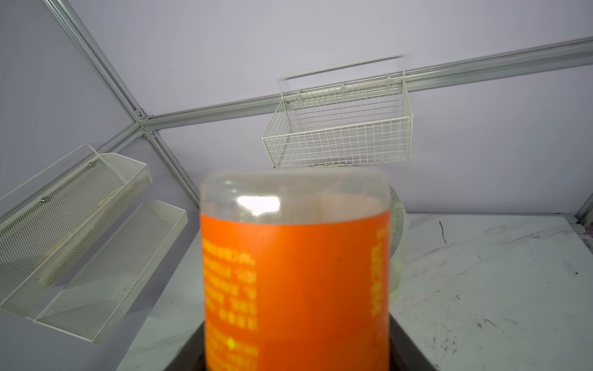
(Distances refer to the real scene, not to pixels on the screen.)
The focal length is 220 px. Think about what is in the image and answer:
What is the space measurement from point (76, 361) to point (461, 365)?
87.0 cm

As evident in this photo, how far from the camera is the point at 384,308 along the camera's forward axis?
0.06 m

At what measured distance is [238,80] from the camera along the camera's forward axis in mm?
532

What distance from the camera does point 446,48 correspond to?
0.40 m

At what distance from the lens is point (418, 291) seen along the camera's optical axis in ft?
1.70

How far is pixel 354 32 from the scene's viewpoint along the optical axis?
41.1 centimetres

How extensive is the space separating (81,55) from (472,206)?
1.12 metres

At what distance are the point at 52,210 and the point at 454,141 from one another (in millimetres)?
929

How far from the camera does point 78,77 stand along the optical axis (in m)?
0.55

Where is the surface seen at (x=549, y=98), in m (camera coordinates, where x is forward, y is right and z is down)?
(0.413, 0.485, -0.157)

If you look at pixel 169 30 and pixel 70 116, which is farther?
pixel 70 116

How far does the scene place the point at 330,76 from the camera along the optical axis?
472mm

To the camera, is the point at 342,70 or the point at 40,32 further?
the point at 40,32

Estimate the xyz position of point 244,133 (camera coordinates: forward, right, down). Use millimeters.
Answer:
(636, -152, -144)

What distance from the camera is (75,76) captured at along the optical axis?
0.55 m

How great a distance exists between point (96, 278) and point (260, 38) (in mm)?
675

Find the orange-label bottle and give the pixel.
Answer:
(296, 279)

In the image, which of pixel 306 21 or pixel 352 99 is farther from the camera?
pixel 352 99
